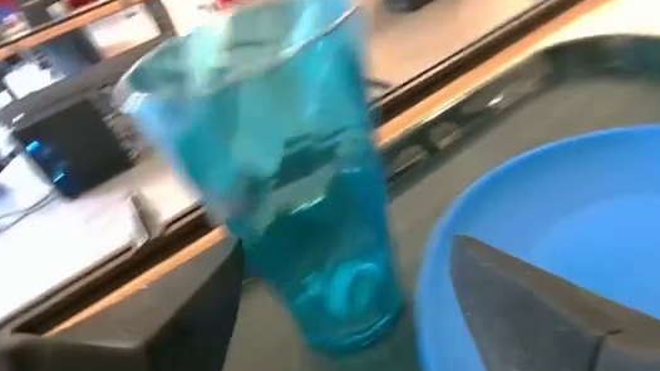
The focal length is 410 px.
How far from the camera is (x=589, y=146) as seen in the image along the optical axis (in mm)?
251

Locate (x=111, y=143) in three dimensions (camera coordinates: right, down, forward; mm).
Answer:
(-1310, -251, 2373)

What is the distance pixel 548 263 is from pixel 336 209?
0.12 metres

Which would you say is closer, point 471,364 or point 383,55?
point 471,364

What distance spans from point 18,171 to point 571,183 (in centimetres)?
325.7

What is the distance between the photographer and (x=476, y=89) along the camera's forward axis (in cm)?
34.6

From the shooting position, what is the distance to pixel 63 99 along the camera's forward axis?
2163mm

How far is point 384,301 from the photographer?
0.670 ft

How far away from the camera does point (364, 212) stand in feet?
0.56

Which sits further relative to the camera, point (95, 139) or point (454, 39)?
point (454, 39)

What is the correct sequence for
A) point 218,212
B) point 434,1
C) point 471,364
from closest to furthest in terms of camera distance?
point 218,212, point 471,364, point 434,1

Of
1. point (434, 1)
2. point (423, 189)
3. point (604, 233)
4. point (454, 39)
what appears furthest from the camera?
point (434, 1)

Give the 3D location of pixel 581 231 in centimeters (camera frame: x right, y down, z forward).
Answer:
(13.6, 2.5, 22.3)

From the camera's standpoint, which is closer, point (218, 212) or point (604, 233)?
point (218, 212)

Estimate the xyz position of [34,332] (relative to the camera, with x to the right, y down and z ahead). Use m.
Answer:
(-0.207, 0.103, 0.274)

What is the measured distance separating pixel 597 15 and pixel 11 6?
2677 millimetres

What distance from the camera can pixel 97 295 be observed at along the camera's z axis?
29.1 centimetres

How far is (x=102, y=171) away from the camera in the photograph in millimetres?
2404

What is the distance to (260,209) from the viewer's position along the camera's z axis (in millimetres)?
149

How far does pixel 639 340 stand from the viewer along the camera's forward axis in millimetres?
57

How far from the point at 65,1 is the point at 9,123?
75.4cm

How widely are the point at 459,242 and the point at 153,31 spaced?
3122 millimetres
